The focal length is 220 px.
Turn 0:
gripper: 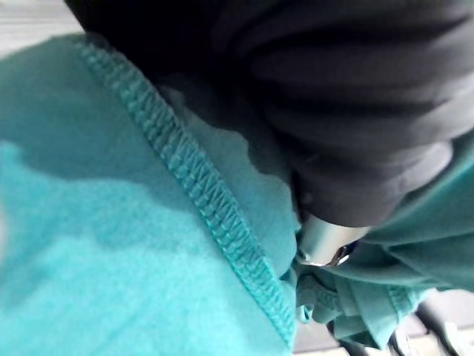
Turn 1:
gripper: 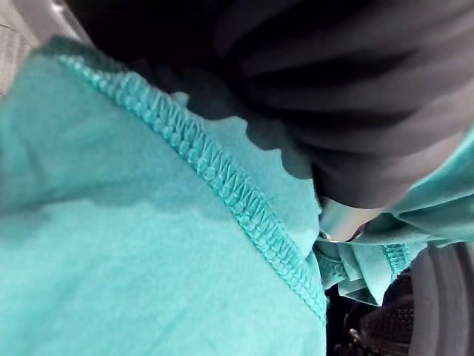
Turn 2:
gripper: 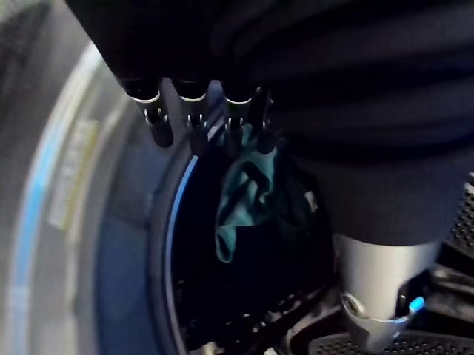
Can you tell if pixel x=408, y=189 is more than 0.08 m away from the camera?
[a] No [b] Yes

a

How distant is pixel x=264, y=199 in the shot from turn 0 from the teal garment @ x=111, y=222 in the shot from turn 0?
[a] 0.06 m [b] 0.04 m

b

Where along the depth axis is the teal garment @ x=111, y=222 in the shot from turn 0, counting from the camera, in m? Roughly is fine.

0.05 m

